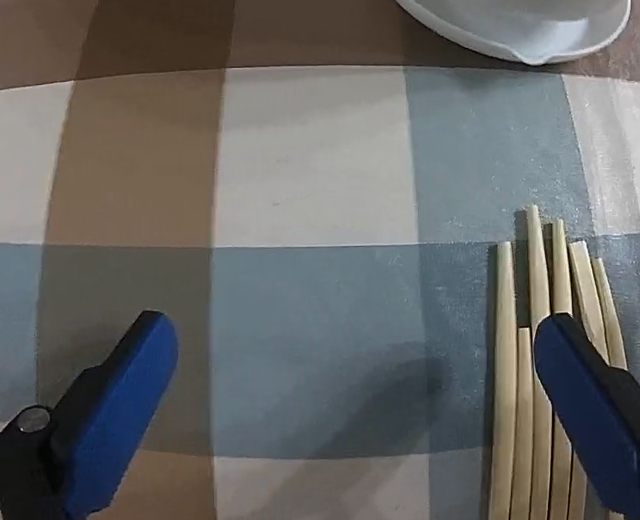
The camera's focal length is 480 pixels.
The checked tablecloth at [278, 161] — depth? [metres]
Approximately 0.150 m

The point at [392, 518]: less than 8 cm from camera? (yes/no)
No

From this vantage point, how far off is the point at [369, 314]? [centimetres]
Approximately 14.0 cm

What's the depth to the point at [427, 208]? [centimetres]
Approximately 14.6 cm

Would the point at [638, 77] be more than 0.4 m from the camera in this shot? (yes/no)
No

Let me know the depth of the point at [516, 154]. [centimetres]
Approximately 14.9 cm

